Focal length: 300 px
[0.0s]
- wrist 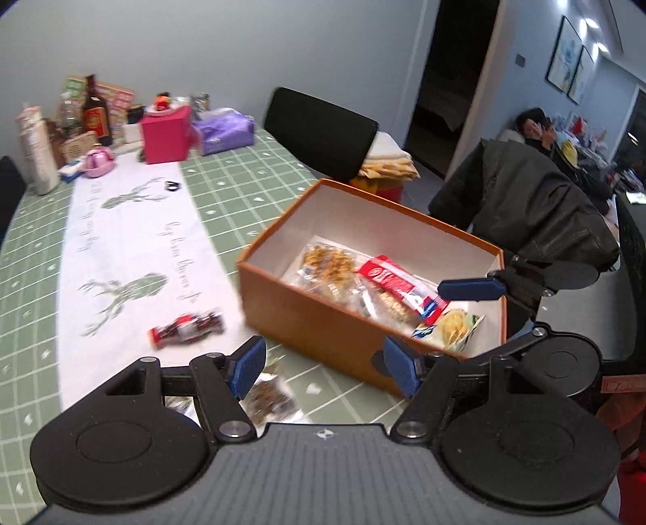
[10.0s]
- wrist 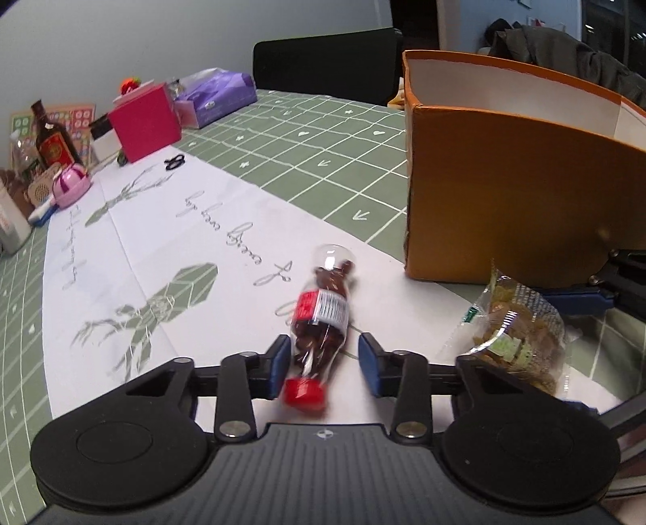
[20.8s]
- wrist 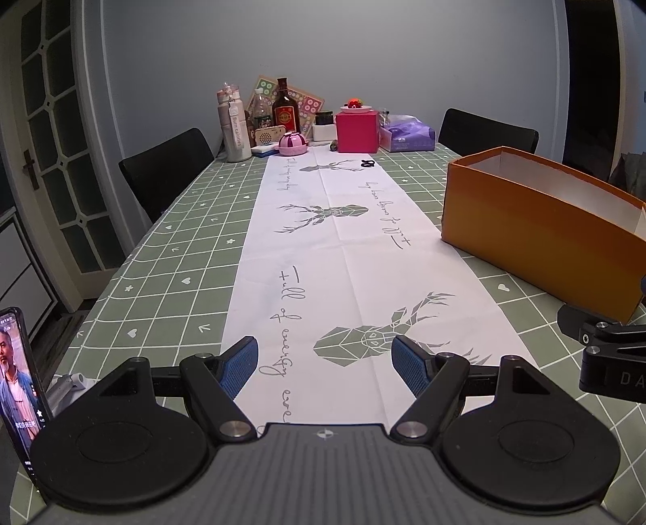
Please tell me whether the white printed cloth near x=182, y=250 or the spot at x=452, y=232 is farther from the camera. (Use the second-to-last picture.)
The white printed cloth near x=182, y=250.
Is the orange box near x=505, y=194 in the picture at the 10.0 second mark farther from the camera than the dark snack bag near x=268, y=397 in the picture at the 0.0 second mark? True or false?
False.
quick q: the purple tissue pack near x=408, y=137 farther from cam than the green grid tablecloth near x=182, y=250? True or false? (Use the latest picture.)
True.
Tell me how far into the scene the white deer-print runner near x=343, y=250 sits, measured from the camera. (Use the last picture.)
402 mm.
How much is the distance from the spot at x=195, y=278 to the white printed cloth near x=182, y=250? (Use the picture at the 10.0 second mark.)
44 mm.
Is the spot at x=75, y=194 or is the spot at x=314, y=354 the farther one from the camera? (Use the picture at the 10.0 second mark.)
The spot at x=75, y=194.
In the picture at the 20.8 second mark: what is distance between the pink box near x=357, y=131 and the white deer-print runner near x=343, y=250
541 mm.
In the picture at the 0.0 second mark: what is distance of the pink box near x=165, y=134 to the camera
596 mm.
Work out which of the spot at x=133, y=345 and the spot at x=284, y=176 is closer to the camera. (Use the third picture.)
The spot at x=133, y=345.
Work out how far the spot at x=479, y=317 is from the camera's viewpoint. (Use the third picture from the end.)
358 mm.
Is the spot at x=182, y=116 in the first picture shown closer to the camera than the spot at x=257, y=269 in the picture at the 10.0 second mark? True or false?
False.
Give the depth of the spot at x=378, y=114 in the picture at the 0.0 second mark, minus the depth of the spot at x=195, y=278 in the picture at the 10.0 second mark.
1056 mm.
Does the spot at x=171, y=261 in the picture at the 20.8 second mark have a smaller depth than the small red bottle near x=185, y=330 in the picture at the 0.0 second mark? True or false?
False.
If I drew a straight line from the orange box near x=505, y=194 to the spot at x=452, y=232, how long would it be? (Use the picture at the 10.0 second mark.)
38 mm.
